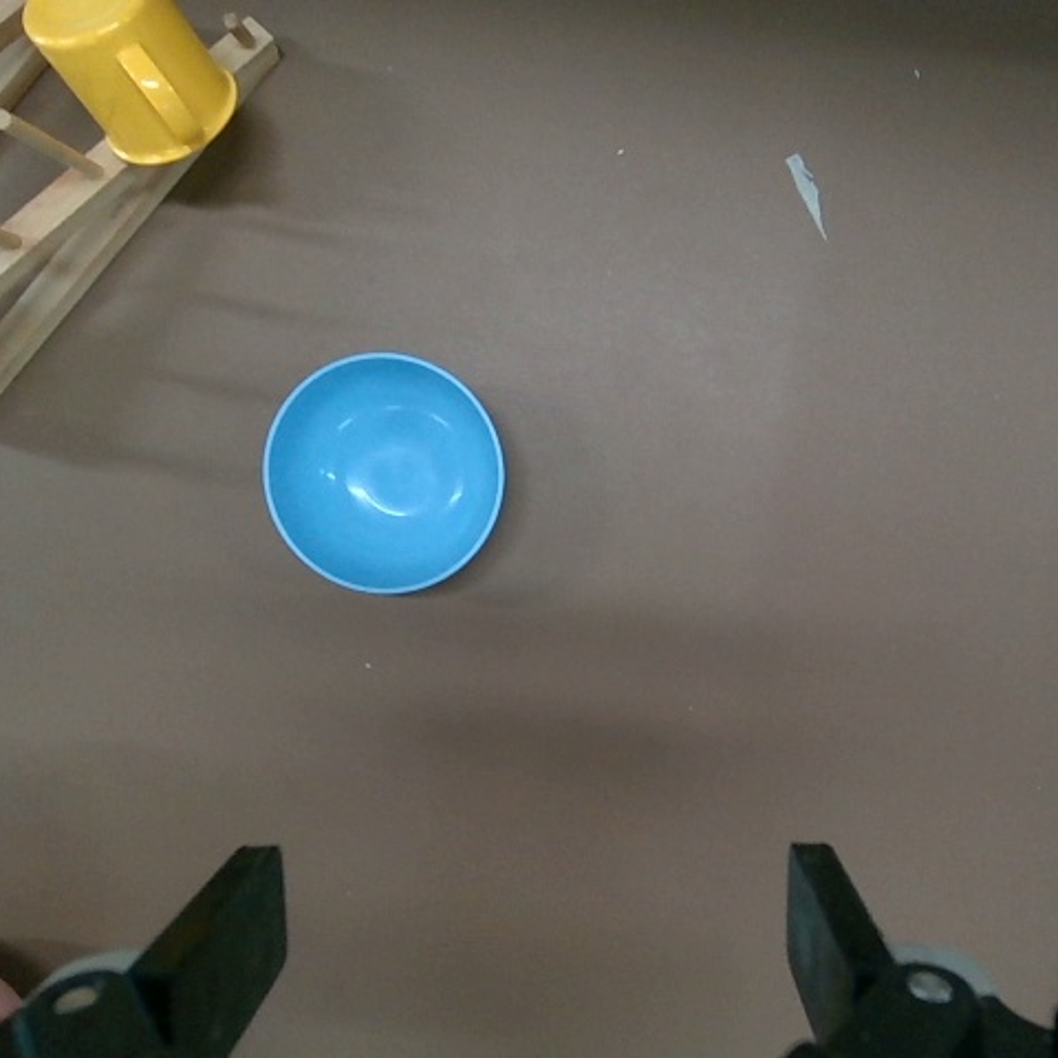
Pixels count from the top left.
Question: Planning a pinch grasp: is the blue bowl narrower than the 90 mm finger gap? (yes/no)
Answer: no

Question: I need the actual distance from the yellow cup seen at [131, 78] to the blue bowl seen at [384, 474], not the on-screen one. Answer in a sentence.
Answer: That's roughly 234 mm.

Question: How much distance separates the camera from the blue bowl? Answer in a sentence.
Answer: The blue bowl sits about 518 mm away.

